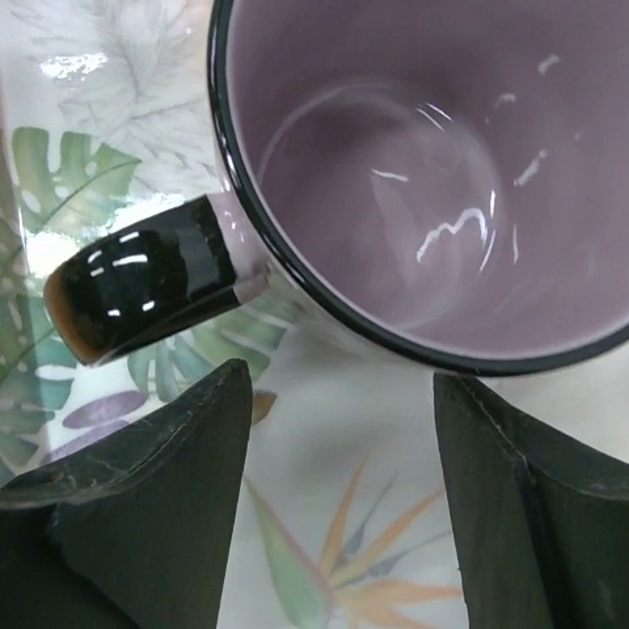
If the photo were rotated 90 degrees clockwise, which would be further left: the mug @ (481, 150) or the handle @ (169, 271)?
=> The handle
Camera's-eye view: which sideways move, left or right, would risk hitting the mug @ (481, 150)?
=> Right
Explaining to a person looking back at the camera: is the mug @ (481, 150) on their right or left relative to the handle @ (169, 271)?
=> Left
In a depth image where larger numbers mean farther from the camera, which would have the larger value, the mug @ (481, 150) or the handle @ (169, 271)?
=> The mug
